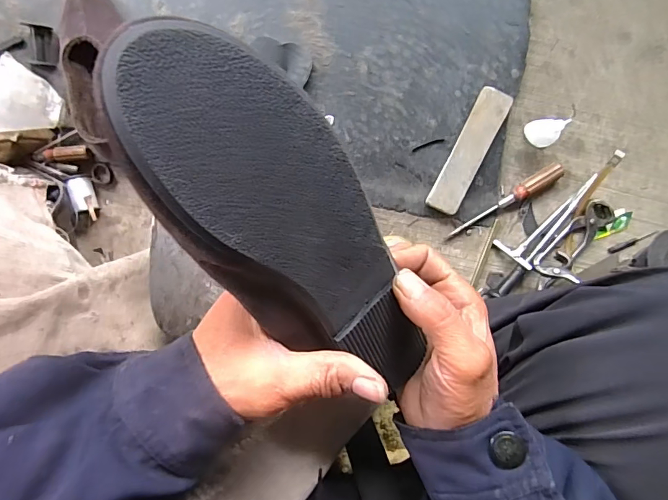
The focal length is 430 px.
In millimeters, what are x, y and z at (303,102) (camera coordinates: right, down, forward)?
(-14, -66, 190)

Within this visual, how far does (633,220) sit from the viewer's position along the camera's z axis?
63.9 centimetres

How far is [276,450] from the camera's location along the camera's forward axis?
1.051 ft

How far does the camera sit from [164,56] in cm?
15.5

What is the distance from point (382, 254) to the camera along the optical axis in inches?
9.54

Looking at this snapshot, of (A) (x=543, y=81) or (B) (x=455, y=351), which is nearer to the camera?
(B) (x=455, y=351)

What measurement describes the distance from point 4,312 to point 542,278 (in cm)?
61.4

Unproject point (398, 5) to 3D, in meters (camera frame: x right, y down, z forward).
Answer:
(0.091, -0.346, 0.604)

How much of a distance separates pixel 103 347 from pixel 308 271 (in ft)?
0.547

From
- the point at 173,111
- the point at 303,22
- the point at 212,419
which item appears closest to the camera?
the point at 173,111

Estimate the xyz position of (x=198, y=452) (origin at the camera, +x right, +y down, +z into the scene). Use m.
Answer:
(-0.072, 0.108, 0.228)

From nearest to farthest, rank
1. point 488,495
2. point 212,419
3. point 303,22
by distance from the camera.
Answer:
point 212,419 < point 488,495 < point 303,22

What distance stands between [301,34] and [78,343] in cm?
51.3

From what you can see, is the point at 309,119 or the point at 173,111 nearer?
the point at 173,111

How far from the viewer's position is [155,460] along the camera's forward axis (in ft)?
0.733

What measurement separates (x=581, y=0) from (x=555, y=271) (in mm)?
385

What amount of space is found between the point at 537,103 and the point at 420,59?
184 mm

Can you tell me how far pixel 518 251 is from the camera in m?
0.635

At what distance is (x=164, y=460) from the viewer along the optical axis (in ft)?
0.733

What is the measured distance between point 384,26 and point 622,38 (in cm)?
34.2

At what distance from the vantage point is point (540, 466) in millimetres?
237

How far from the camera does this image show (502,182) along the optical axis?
642 mm

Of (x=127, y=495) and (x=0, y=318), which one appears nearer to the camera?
(x=127, y=495)
